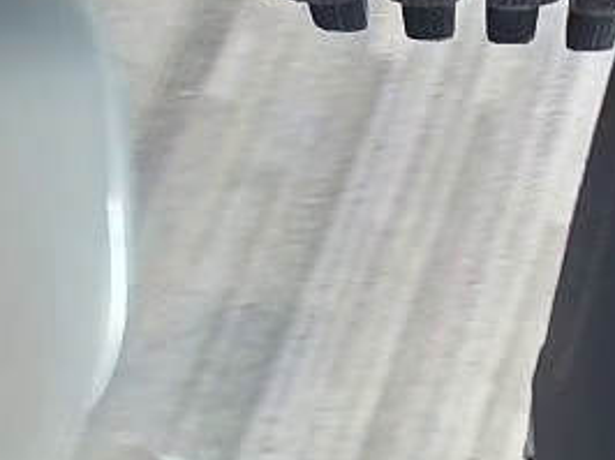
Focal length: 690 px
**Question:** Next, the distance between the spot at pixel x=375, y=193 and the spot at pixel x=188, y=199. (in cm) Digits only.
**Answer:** 15.6

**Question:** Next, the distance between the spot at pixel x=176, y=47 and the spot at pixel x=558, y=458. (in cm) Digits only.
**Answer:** 59.3

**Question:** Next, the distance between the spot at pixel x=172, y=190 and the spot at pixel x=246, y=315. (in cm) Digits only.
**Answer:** 12.2

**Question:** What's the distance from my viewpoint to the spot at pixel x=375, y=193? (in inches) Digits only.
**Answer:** 24.8

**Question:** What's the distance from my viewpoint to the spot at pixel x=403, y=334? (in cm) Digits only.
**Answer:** 63.5

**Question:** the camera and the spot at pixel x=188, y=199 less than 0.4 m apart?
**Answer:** no

